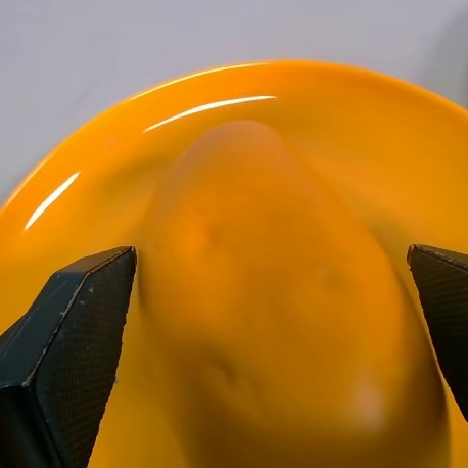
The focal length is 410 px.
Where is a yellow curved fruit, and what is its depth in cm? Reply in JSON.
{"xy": [283, 332], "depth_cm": 7.3}
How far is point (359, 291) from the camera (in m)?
0.075
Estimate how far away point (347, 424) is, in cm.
6.7
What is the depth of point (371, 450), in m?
0.066
